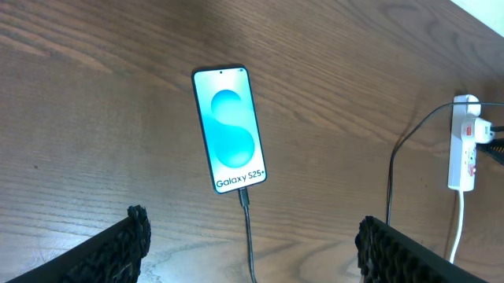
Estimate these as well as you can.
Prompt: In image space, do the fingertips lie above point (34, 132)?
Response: No

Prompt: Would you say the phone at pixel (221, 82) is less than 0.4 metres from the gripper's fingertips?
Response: Yes

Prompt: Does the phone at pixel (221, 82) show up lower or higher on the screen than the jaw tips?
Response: Higher

